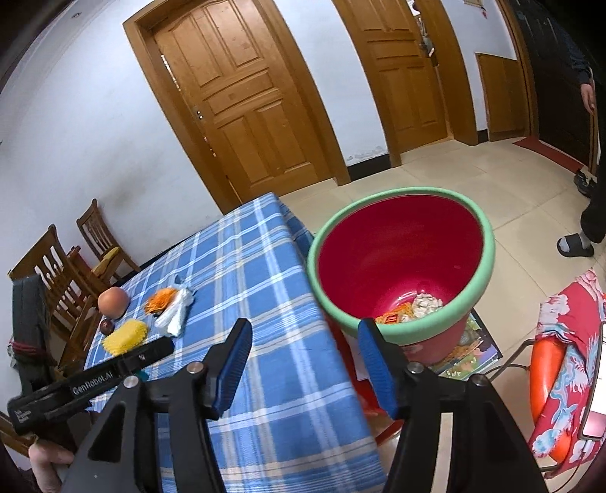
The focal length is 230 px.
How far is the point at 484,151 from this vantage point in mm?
1343

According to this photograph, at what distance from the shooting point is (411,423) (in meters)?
0.050

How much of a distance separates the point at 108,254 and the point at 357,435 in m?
2.164

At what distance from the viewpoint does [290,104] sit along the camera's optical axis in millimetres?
1419

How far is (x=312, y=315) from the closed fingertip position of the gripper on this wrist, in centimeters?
9.0

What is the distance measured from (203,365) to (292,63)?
1641 mm

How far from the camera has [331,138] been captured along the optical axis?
56.00 inches

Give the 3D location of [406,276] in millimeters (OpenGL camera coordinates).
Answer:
(216, -27, -452)

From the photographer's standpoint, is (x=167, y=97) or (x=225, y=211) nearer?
(x=167, y=97)

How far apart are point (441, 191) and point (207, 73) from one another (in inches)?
71.69

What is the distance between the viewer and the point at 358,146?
4.863 feet

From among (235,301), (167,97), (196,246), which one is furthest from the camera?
(167,97)

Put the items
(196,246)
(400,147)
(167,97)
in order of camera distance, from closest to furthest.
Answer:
(196,246), (167,97), (400,147)

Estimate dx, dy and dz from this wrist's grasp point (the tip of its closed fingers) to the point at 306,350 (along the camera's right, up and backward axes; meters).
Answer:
(0.001, -0.039, -0.064)

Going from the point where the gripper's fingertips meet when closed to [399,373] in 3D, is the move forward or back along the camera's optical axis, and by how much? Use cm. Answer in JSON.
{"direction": "back", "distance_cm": 5.6}

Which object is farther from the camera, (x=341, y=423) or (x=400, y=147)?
(x=400, y=147)

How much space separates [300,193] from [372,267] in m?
1.495

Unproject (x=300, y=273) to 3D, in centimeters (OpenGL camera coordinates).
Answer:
(-0.4, -1.1, -26.5)

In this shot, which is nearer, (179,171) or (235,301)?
(235,301)

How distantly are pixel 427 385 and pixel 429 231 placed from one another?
0.348 m

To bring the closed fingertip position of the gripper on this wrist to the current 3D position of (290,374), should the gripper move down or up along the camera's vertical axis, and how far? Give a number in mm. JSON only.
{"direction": "down", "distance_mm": 57}

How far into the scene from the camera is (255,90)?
4.356 feet

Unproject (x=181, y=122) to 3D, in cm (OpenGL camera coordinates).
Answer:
(-82.3, 94.7, -119.4)

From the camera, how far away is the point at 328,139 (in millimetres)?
1429

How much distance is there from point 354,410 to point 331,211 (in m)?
1.392

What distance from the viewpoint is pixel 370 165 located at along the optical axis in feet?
5.169

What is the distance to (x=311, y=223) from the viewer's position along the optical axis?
143.0cm
